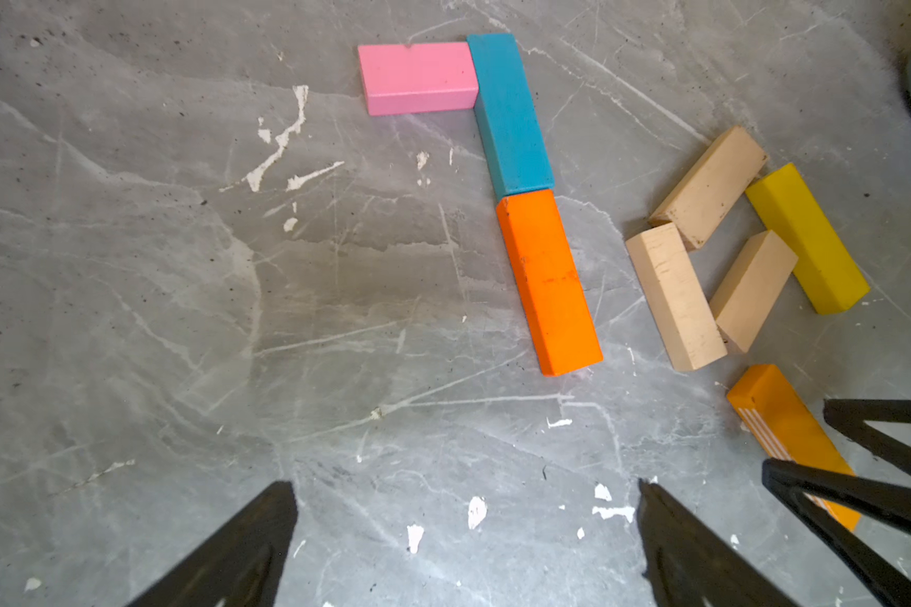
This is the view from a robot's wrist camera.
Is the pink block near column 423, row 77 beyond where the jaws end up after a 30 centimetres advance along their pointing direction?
no

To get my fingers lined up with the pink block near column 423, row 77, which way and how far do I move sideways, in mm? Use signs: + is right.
-19

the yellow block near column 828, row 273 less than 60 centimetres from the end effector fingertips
yes

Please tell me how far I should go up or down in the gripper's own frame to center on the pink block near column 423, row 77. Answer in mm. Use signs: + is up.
104

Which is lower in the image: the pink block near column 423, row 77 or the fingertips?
the fingertips

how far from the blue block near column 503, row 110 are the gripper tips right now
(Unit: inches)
7

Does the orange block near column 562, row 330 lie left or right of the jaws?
right

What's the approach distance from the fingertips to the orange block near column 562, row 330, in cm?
9

